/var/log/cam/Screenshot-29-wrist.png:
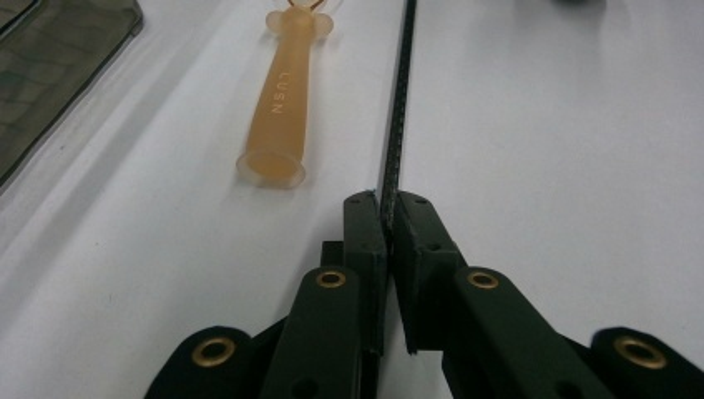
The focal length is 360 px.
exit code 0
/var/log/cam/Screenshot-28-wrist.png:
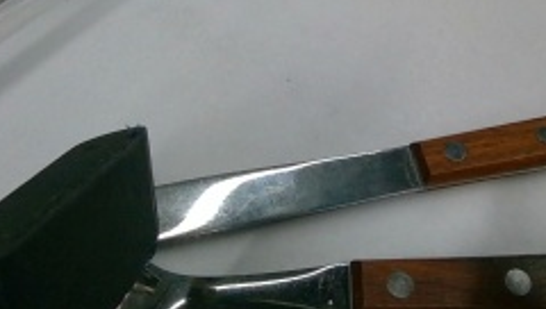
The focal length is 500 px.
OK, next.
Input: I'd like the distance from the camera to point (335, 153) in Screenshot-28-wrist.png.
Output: Roughly 137 mm
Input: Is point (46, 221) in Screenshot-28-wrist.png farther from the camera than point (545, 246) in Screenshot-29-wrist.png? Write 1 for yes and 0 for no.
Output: 0
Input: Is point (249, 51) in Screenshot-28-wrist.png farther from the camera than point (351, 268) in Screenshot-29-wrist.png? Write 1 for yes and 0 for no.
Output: 1
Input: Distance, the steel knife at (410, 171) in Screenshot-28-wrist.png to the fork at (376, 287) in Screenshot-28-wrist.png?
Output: Roughly 34 mm
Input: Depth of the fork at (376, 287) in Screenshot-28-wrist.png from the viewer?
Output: Roughly 108 mm
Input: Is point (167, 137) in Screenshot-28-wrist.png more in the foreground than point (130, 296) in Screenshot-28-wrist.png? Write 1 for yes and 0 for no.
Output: 0
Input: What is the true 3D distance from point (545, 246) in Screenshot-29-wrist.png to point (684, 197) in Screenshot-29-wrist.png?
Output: Roughly 57 mm
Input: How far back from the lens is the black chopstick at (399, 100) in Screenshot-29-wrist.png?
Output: Roughly 139 mm
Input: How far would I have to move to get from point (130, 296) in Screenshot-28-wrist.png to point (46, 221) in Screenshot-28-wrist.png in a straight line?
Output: Roughly 56 mm
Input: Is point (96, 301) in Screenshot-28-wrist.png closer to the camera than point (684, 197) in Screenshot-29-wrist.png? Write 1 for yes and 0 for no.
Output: 1
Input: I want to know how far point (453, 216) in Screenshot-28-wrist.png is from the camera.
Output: Roughly 125 mm
